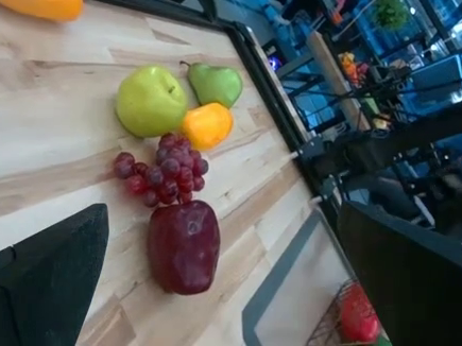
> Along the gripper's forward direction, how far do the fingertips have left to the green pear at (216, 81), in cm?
Looks like 41.9 centimeters.
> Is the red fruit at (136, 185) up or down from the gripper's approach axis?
Go down.
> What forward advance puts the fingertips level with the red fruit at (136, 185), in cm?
Around 20.2 centimeters to go.
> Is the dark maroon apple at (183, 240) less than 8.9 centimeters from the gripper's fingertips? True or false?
false
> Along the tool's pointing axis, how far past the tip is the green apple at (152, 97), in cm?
Approx. 25.9 centimeters.
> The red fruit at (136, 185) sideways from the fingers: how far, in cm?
Maybe 6.4 centimeters to the left.
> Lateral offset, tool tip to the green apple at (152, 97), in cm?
Approximately 5.2 centimeters to the left.
